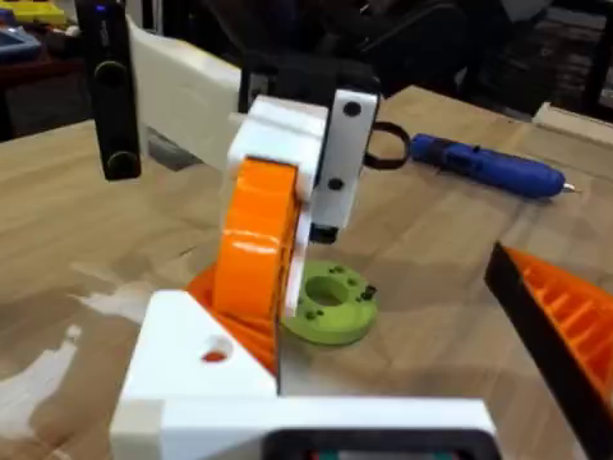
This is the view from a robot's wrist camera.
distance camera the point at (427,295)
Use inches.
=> 17.5in
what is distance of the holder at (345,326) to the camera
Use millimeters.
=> 369mm
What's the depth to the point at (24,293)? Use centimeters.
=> 36.5cm
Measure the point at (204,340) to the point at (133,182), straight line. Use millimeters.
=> 459mm
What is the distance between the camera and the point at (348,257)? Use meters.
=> 0.474m
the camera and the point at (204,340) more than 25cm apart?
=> No
